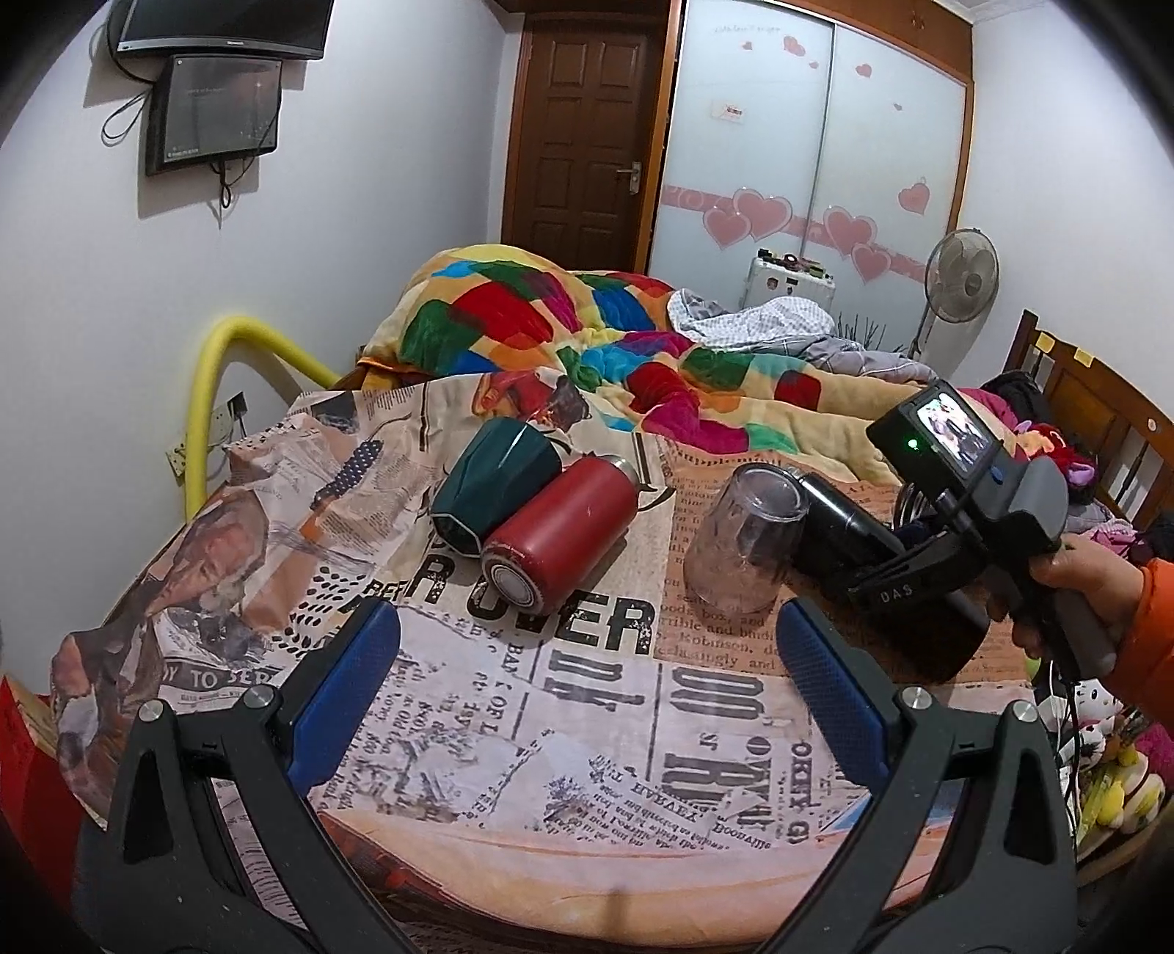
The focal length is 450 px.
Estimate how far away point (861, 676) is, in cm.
7.3
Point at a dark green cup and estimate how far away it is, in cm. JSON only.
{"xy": [492, 485], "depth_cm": 28.6}
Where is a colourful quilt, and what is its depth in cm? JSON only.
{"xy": [624, 338], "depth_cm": 87.5}
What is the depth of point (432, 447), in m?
0.583
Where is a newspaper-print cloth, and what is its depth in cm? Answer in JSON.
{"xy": [588, 705], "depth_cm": 22.9}
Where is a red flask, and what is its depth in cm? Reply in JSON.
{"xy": [566, 529], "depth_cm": 26.7}
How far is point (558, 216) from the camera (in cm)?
240.7
